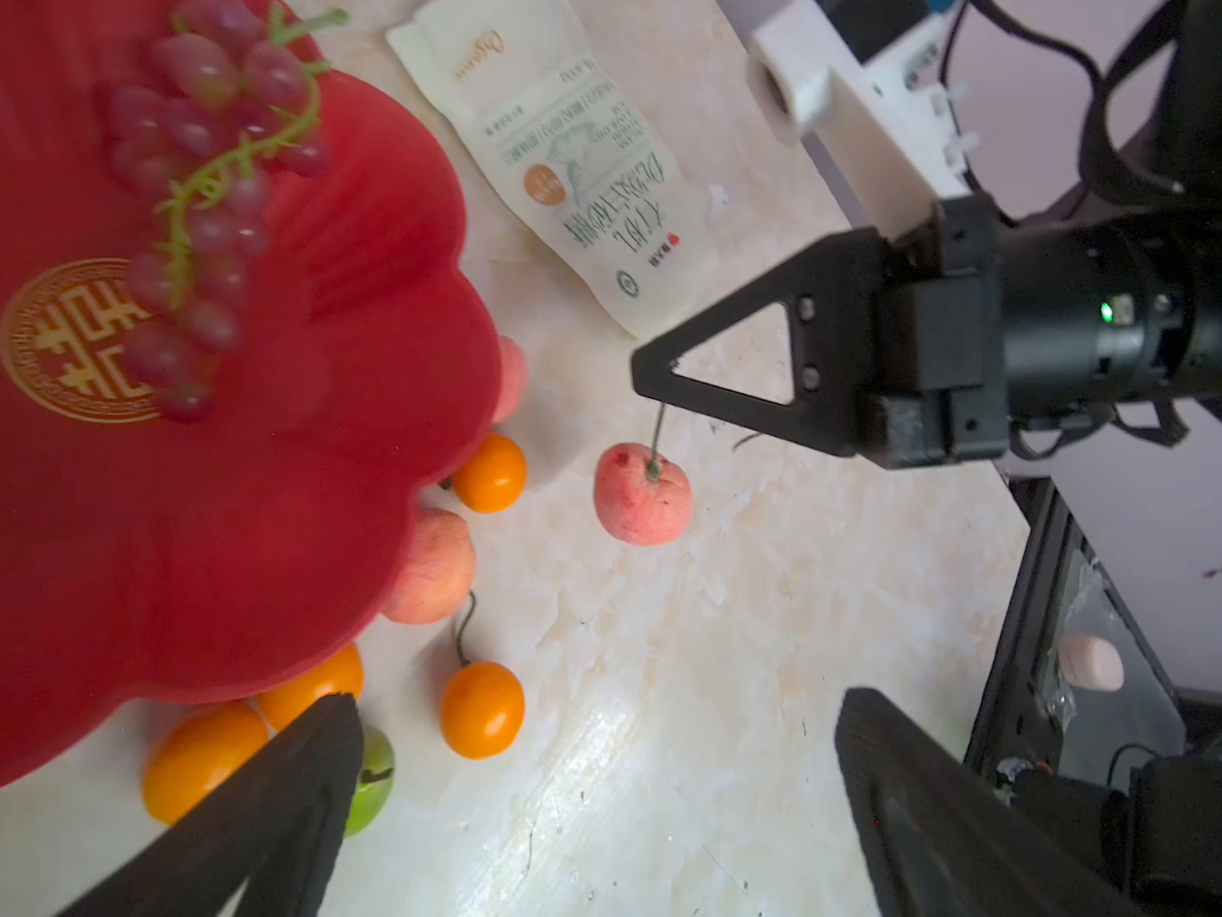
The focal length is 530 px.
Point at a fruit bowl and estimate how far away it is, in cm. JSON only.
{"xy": [80, 546], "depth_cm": 17.1}
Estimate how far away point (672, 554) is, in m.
0.291
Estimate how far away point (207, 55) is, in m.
0.169
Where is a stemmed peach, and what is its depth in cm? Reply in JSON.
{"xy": [642, 494], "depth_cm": 19.6}
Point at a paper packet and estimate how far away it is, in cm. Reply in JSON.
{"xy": [592, 182], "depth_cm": 32.3}
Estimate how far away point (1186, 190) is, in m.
0.141
